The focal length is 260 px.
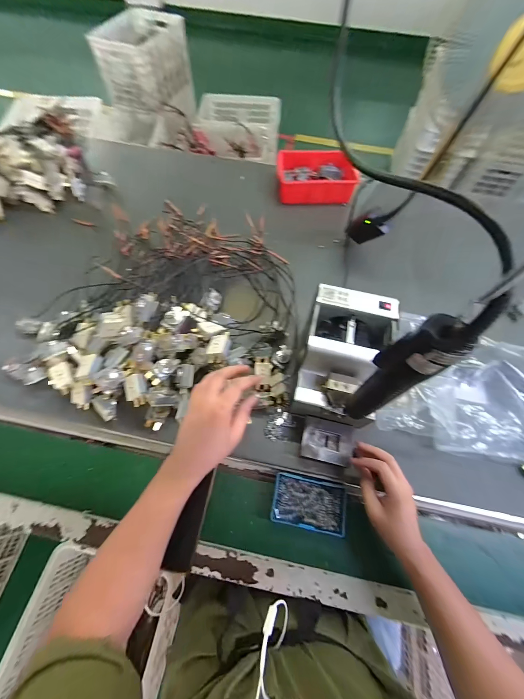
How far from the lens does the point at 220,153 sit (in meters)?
1.373

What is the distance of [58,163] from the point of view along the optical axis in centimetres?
64.1

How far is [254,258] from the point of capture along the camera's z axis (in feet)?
1.978

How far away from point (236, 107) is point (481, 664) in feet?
7.894

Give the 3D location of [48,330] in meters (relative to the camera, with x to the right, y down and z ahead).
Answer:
(-0.390, -0.034, 0.484)

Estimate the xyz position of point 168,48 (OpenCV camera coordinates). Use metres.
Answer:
(-0.548, -1.767, 1.556)

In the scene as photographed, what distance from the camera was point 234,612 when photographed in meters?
0.383

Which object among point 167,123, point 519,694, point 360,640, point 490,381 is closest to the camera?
point 519,694

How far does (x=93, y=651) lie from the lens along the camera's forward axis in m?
0.252

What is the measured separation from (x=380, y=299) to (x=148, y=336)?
1.216 ft

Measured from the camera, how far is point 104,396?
17.50 inches

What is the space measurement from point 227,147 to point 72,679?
1706 millimetres

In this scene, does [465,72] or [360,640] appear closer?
[360,640]

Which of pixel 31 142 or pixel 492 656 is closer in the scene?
pixel 492 656

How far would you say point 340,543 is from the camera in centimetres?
43.2

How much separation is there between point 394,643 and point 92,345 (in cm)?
74.8

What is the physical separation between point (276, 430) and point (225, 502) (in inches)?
5.63

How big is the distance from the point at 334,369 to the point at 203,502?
0.301 meters

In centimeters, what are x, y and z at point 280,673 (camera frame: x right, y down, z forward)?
(2.0, 33.8, 27.7)

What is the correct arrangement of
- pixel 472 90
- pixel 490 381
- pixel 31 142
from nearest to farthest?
pixel 490 381
pixel 31 142
pixel 472 90

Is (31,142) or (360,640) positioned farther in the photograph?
(31,142)

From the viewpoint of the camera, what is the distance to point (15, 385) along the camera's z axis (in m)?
0.477

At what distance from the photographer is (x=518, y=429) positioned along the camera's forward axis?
41.8 centimetres
